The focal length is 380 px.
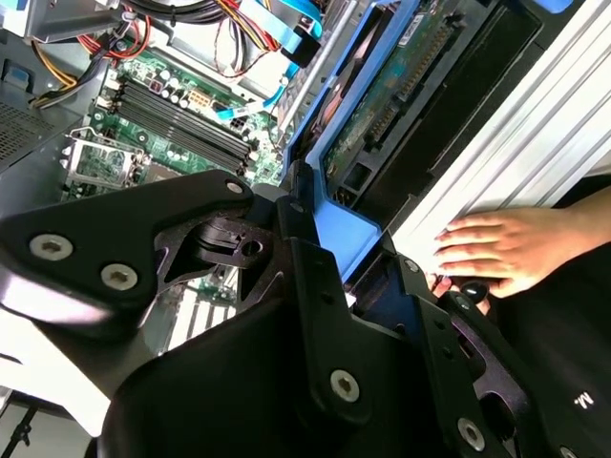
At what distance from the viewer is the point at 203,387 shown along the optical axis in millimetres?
61

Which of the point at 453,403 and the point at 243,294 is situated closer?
the point at 453,403

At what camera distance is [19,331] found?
0.063m

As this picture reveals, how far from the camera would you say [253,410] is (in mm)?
61

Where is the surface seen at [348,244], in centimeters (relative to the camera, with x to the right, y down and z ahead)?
(1.6, 0.6, 13.6)

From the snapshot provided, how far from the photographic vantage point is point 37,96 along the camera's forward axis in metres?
0.346

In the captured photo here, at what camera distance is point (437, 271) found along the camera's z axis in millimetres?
497

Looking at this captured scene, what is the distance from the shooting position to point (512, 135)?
16.64 inches

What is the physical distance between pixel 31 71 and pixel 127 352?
399 millimetres

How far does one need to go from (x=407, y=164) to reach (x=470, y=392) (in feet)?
0.256

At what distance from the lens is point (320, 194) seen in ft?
0.445

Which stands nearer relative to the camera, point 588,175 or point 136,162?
point 136,162

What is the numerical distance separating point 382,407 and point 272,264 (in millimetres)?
45

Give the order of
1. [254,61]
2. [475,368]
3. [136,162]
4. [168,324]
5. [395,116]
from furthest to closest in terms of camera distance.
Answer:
[168,324]
[136,162]
[254,61]
[395,116]
[475,368]

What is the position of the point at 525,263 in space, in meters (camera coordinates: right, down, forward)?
(0.268, 0.045, 0.454)

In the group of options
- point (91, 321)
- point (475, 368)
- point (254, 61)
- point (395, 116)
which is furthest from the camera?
point (254, 61)

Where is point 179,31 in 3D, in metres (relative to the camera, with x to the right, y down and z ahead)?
(-0.115, -0.179, 0.342)

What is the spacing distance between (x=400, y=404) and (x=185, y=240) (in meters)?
0.067

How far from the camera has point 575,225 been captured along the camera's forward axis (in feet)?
1.476

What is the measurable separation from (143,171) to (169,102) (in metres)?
0.084

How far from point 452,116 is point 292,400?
10.2cm

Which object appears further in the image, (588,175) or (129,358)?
(588,175)

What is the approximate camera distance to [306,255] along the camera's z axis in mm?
93
